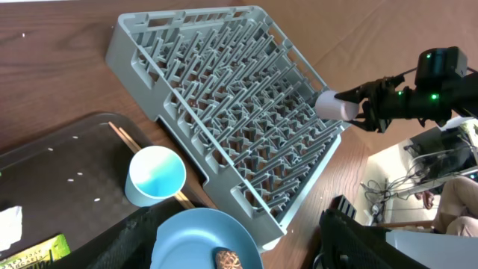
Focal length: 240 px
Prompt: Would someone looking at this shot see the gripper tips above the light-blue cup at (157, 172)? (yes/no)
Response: no

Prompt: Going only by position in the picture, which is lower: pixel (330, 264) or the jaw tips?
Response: pixel (330, 264)

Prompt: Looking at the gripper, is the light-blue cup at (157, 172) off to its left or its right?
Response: left

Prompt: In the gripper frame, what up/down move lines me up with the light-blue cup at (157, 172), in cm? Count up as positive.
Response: -15

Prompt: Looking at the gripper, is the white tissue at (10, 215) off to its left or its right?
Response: left

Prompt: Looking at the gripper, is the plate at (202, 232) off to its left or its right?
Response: left

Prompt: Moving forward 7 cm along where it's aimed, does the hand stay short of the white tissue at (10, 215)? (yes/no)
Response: yes

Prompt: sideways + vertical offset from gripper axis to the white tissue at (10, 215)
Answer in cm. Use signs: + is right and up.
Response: [-26, -13]

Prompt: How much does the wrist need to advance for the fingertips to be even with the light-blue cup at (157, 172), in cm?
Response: 25

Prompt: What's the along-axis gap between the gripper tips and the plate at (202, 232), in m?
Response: 0.22

